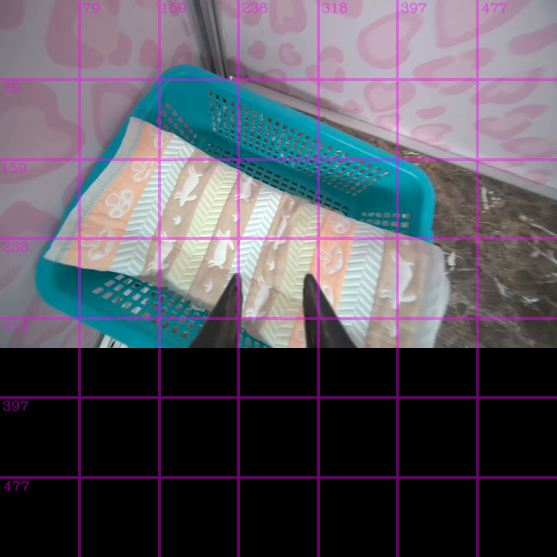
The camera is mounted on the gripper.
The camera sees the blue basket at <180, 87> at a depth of 24.5 cm.
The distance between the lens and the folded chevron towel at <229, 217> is 23.4 cm.
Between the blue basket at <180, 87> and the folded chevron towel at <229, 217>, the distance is 16.3 cm.
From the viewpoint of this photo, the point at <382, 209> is 27.7 cm away.
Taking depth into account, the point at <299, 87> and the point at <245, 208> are 23.6 cm apart.
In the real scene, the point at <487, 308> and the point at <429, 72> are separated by 34.4 cm, point to point.
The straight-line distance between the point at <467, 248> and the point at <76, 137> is 54.0 cm.
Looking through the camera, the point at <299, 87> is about 35.5 cm away.
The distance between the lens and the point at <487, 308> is 29.9 cm.
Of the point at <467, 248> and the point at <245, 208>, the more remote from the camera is the point at <467, 248>.
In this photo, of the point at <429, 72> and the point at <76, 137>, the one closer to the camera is the point at <76, 137>.
